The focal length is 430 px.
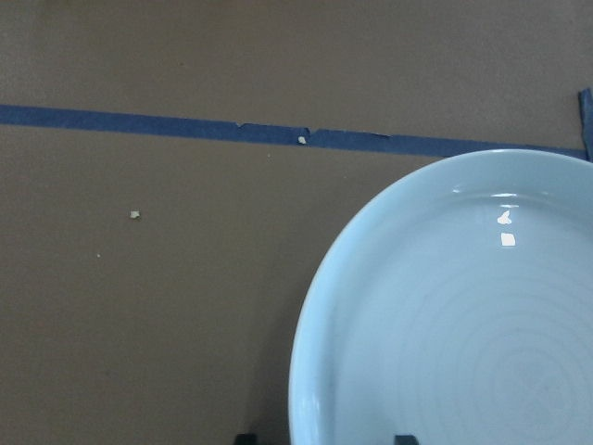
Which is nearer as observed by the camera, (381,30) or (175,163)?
(175,163)

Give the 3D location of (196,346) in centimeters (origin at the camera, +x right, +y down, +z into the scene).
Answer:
(-3.8, 4.6, 16.3)

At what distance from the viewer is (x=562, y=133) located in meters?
0.205

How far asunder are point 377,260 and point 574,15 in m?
0.185

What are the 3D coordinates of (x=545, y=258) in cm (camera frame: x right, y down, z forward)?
(10.2, 1.4, 17.7)

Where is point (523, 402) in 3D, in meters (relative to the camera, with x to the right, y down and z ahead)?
(0.085, 0.066, 0.160)

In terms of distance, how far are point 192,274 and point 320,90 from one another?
0.104 metres

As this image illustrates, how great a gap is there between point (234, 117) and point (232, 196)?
39 millimetres

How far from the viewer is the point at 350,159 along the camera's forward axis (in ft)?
0.633

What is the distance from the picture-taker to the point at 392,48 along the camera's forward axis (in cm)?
21.5

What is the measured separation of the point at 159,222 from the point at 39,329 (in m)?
0.059

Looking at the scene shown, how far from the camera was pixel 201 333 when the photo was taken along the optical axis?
16.4cm

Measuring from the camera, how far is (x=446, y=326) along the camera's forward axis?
167mm

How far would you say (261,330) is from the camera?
0.166m

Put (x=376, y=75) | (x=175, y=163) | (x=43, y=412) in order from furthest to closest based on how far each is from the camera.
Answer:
(x=376, y=75), (x=175, y=163), (x=43, y=412)

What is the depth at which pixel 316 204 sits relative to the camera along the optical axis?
0.185 meters

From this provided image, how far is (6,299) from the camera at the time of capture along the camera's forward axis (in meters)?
0.163

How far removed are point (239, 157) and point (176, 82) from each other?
0.049 m

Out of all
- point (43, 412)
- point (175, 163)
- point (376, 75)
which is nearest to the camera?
point (43, 412)

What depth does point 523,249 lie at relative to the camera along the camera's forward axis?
0.177 meters

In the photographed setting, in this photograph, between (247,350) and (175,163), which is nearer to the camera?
(247,350)

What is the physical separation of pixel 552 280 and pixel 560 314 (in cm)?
1.4

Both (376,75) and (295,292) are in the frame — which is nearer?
(295,292)
